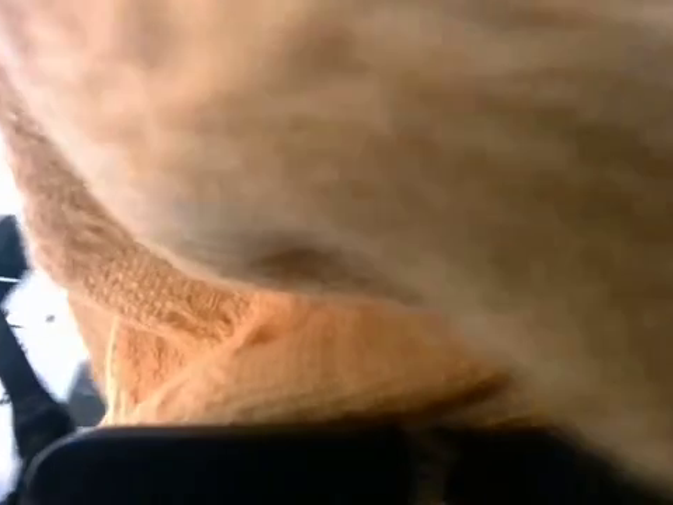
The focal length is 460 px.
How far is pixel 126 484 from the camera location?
36 millimetres

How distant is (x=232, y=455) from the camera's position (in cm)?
3.6

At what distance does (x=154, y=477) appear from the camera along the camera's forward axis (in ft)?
0.117

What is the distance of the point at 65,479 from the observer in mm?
36

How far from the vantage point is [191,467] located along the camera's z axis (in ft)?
0.116

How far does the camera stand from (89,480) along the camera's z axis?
0.036 m
